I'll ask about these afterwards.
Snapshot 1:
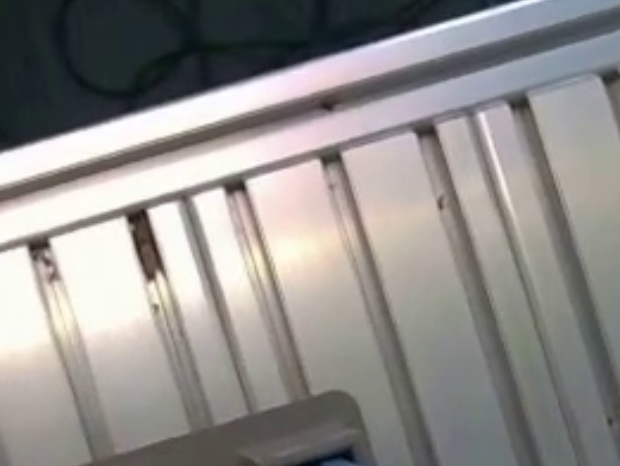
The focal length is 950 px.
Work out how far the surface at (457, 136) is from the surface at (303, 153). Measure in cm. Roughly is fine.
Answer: approximately 6 centimeters
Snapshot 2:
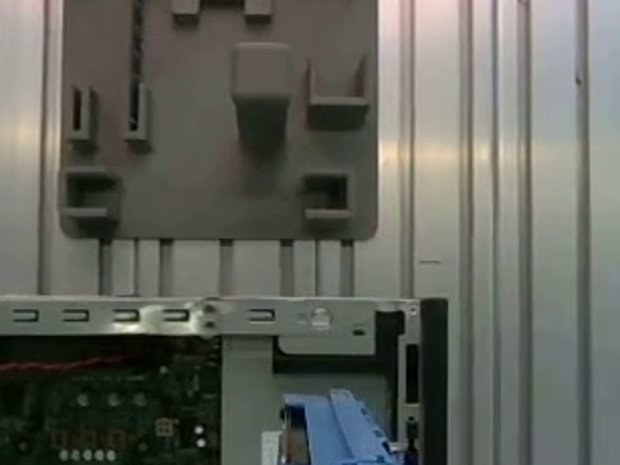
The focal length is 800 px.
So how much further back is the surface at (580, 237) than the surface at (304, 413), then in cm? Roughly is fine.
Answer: approximately 35 centimeters
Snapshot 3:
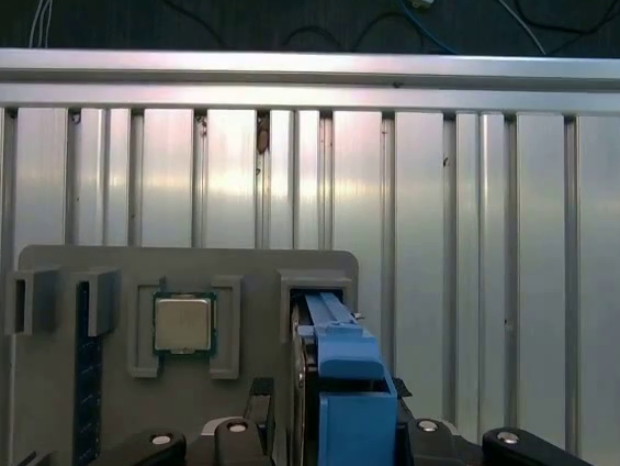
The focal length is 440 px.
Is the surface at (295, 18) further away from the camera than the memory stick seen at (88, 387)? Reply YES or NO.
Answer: YES
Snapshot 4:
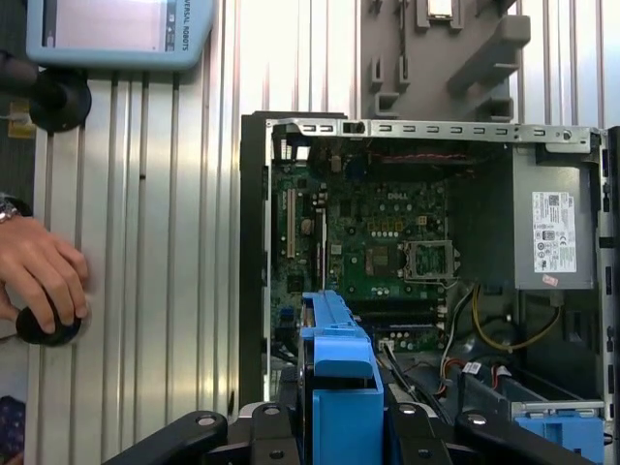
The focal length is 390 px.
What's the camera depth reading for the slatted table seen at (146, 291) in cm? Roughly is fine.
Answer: approximately 50 centimeters
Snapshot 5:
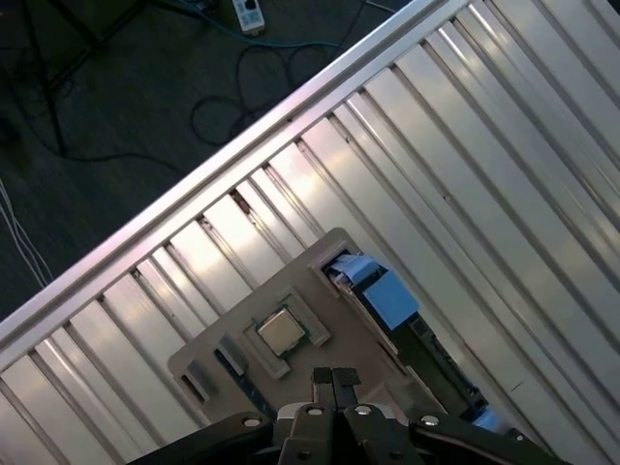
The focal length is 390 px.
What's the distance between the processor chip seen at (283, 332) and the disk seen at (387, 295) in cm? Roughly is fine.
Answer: approximately 16 centimeters
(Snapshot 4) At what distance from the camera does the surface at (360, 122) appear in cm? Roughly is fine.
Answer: approximately 34 centimeters
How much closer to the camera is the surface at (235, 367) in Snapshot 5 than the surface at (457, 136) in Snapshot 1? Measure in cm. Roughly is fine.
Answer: 6 centimeters
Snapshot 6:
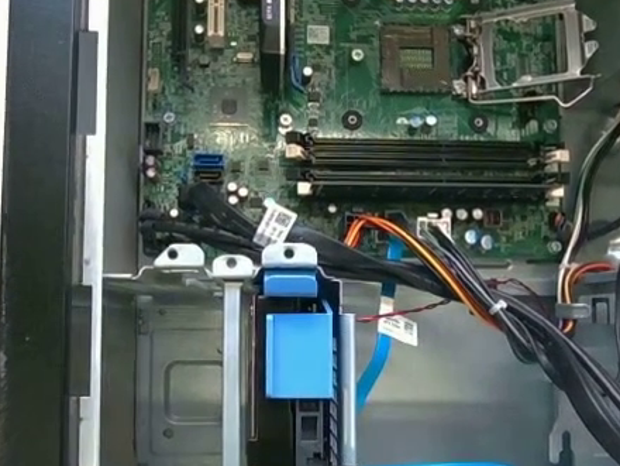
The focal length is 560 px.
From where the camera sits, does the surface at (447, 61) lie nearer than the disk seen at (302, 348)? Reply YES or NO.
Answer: NO
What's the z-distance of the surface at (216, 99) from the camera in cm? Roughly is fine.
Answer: approximately 33 centimeters
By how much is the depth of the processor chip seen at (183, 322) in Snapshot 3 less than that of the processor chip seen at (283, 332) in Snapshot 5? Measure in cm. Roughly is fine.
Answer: 9 centimeters
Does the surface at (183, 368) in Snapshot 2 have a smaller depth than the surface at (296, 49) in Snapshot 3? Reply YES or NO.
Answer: YES
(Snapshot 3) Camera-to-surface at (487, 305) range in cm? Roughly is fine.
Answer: approximately 28 centimeters
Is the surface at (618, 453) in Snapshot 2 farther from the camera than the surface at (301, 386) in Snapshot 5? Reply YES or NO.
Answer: YES
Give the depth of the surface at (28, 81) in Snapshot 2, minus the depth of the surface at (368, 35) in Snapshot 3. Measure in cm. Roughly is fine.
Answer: -59 centimeters
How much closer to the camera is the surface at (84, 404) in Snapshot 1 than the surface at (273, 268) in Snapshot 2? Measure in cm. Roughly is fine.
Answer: 17 centimeters
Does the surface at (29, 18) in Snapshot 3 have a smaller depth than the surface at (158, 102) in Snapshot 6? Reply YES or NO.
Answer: NO
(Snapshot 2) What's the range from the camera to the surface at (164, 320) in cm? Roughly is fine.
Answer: approximately 35 centimeters
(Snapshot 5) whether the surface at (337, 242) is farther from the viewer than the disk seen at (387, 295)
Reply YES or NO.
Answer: YES
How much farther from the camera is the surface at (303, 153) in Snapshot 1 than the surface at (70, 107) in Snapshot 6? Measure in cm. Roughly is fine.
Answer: 22 centimeters
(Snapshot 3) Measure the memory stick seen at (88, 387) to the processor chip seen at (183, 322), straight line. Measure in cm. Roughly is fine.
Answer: approximately 7 centimeters
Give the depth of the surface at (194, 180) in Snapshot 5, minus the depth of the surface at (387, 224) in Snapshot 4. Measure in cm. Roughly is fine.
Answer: -13 centimeters
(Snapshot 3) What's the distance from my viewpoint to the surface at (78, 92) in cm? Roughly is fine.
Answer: approximately 27 centimeters
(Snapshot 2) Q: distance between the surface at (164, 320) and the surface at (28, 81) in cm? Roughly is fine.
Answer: approximately 26 centimeters
